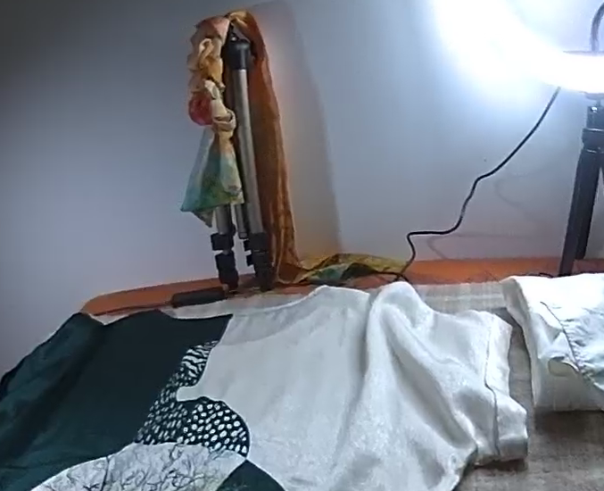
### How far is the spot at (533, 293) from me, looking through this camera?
44.5 cm or so.

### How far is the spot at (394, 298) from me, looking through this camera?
53.6 cm or so.

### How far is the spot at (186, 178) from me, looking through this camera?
71.3 cm or so.

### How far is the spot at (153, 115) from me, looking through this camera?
69.1 cm or so.

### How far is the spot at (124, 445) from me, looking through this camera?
43.4 cm or so.

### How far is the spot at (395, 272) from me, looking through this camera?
64.5 cm or so.

